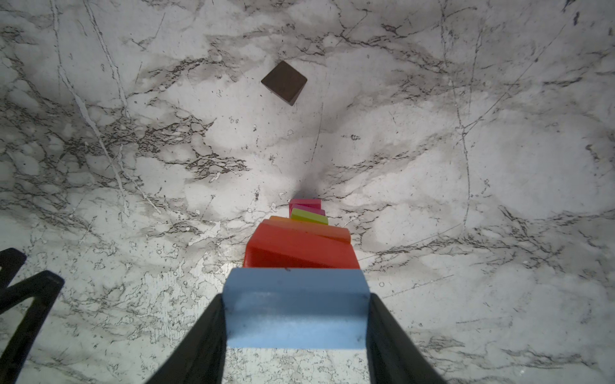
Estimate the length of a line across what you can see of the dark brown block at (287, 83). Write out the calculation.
Actual span ~ 3.1 cm
Endpoints: (271, 71), (299, 92)
Span in the image = sqrt((299 - 271)**2 + (92 - 71)**2) = 35 px
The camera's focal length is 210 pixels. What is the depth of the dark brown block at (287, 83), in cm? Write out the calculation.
Depth = focal length * actual span / span in the image = 210 * 3.1 / 35 = 18.6 cm
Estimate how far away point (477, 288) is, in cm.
23.1
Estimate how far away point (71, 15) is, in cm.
21.0
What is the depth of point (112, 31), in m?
0.210
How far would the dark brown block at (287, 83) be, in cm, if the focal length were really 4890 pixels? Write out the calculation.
Depth = focal length * actual span / span in the image = 4890 * 3.1 / 35 = 433.1 cm
